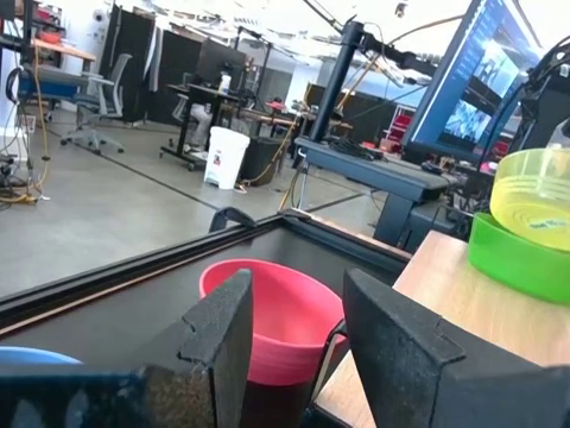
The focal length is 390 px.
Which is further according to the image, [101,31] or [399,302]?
[101,31]

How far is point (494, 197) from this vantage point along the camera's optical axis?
389 millimetres

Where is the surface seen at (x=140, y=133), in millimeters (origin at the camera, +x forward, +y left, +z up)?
(5464, 2095, 1161)

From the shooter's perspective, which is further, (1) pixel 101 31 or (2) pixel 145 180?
(1) pixel 101 31

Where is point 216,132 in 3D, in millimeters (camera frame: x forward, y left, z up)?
(3978, 716, 846)

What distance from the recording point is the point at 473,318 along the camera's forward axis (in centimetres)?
28.9

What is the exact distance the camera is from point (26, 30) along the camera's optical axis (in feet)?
8.072

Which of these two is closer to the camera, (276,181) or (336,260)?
(336,260)

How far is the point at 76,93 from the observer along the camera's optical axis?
4.071m

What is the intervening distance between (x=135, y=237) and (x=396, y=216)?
1.919 meters

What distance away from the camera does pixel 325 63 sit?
4.971 meters

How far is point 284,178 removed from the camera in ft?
16.919

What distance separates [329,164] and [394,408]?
1104 millimetres

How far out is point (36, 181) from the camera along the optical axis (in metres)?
2.862

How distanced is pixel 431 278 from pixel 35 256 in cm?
216.5

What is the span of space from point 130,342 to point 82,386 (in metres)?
0.361

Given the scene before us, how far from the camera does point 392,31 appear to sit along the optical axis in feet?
13.650
